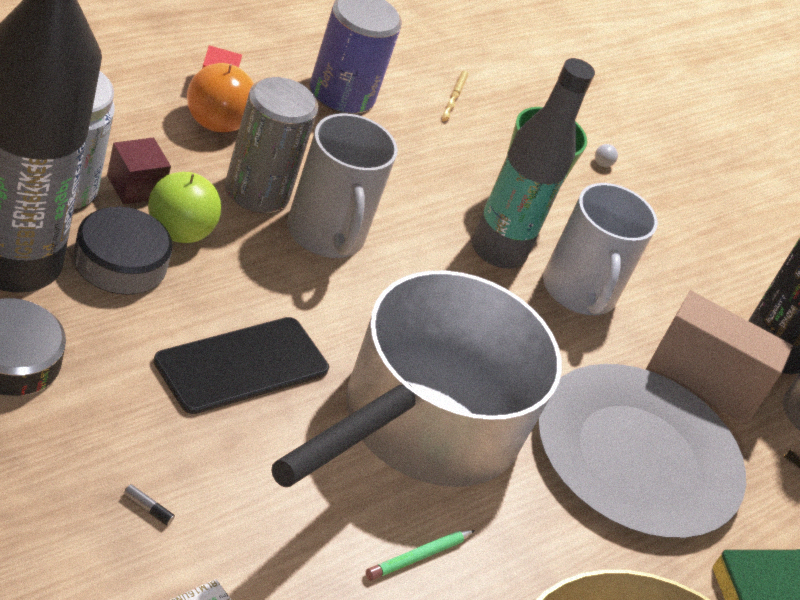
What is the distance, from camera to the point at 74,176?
4.342 ft

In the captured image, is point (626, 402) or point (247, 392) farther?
point (626, 402)

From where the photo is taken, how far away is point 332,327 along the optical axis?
1.462m

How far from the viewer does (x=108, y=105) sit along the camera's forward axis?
140.8 cm

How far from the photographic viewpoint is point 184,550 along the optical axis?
4.080 feet

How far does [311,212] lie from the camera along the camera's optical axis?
149.8 centimetres

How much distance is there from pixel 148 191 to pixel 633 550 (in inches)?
21.98

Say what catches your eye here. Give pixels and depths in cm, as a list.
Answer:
- pot (451, 365): 146.5 cm
- battery (149, 504): 125.3 cm

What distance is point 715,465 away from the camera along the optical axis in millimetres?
1461

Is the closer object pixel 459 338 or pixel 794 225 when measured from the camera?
pixel 459 338

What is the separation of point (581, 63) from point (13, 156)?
521 mm

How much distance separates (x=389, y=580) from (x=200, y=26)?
721 mm

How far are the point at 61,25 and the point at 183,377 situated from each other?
1.047 feet

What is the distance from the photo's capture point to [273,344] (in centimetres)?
141.4

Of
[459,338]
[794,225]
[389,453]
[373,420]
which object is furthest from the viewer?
[794,225]

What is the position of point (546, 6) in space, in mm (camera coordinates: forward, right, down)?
(1956, 180, -361)

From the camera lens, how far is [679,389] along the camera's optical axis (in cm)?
151.3

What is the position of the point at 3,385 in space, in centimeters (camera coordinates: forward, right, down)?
(128.7, -32.1, 6.9)
